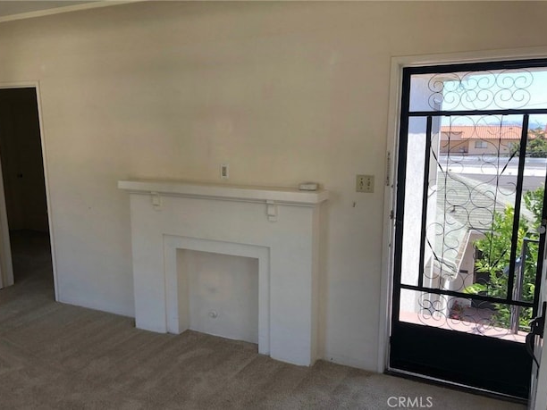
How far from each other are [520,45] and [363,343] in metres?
1.92

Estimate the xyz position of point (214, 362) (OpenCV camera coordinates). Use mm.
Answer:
(-392, 1038, 2841)

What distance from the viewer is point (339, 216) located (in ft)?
8.88

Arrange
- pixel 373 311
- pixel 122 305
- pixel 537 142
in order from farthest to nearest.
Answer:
pixel 122 305
pixel 373 311
pixel 537 142

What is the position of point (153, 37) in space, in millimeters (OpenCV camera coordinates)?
(-860, -1202, 3080)

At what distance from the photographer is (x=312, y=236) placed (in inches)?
105

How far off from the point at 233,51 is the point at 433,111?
51.9 inches

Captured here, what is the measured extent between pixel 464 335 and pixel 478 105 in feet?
4.45

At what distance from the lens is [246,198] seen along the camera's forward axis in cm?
279

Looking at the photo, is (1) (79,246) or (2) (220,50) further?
(1) (79,246)

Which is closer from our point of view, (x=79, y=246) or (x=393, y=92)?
(x=393, y=92)

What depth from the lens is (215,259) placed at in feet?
10.4

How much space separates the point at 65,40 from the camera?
340 cm

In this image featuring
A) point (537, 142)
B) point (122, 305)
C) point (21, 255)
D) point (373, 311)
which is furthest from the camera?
point (21, 255)

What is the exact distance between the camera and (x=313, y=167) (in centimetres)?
273

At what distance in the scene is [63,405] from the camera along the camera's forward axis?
2384 millimetres

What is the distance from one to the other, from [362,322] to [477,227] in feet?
3.00

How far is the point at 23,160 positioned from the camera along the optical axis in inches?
258

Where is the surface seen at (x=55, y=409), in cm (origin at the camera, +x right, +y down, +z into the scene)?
(-119, 112, 235)

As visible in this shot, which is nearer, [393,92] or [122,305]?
[393,92]

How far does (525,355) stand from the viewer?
2476 millimetres

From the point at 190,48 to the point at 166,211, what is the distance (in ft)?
3.78

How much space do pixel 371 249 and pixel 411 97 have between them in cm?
94
